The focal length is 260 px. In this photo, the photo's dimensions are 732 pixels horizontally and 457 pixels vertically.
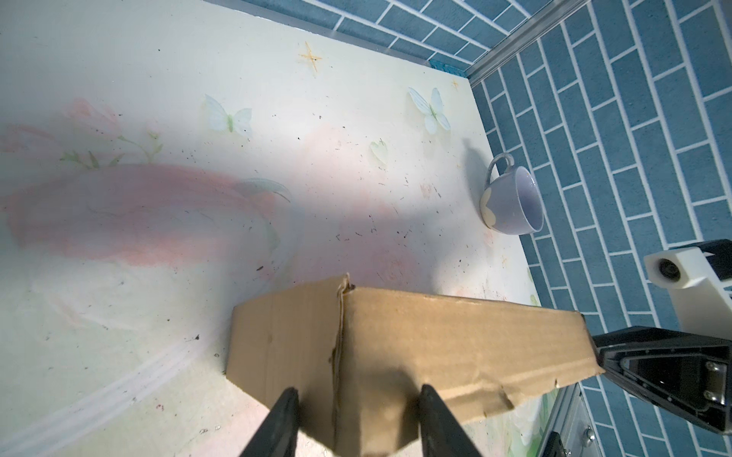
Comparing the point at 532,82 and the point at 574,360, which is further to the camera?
the point at 532,82

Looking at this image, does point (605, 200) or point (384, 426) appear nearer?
point (384, 426)

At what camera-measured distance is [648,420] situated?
1.889 ft

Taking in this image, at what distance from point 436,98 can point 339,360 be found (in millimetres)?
543

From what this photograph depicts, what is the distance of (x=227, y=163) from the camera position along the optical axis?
0.235m

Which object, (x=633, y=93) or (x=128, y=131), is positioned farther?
(x=633, y=93)

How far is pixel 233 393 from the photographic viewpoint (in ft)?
0.667

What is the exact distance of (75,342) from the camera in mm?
159

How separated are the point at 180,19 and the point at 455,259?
17.26 inches

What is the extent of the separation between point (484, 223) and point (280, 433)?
538mm

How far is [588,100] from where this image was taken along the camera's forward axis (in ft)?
1.712

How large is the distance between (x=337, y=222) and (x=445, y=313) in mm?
197

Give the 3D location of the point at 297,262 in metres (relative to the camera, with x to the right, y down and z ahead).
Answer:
(-0.059, 0.012, 0.258)

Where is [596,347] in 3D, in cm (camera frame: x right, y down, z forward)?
(24.3, 9.2, 25.8)

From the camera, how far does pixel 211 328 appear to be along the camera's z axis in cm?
20.3

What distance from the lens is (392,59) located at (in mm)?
430

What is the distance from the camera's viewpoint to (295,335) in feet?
0.359
